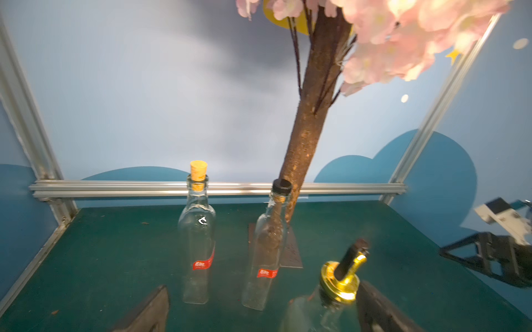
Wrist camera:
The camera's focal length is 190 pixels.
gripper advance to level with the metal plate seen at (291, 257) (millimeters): 289
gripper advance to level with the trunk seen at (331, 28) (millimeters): 255
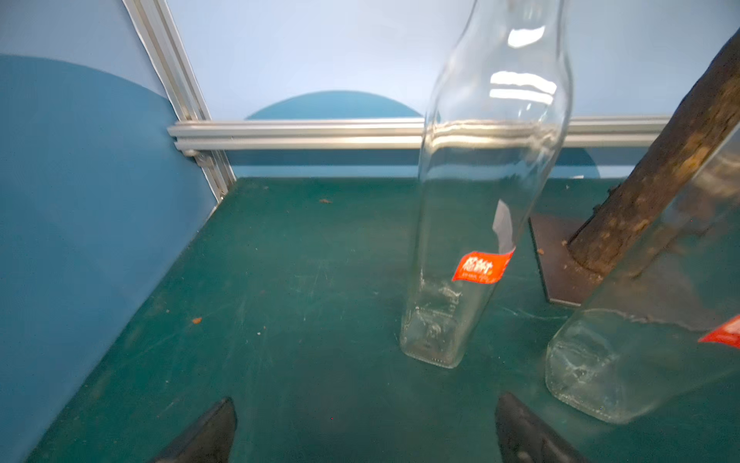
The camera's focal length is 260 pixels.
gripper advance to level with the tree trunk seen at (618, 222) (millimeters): 164
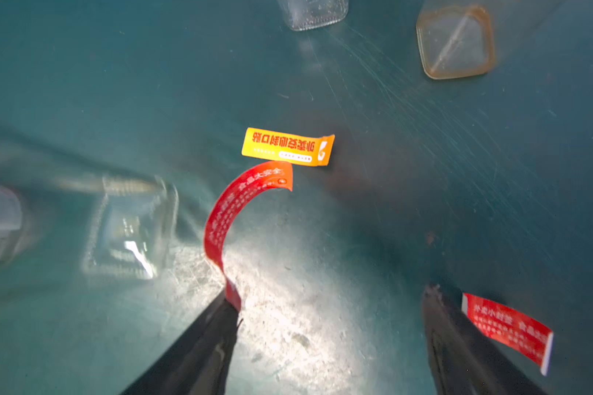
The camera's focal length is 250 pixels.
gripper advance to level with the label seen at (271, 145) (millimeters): 117
